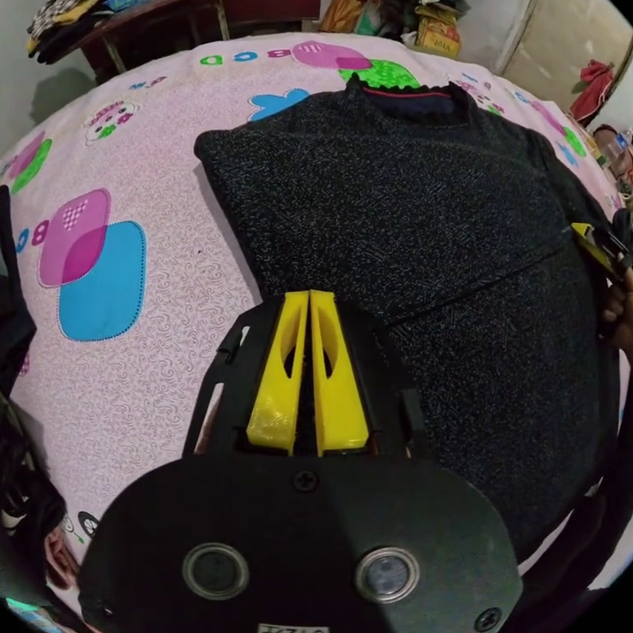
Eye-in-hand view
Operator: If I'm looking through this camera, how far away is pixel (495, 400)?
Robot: Around 7.8 in.
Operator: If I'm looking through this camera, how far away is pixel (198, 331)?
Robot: Around 8.0 in.
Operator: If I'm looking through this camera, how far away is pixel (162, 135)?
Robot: Around 9.5 in.
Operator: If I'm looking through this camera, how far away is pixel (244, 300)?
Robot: Around 8.3 in.
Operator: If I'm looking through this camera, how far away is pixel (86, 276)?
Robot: Around 8.0 in.
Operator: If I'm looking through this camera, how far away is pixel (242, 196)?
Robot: Around 7.9 in.
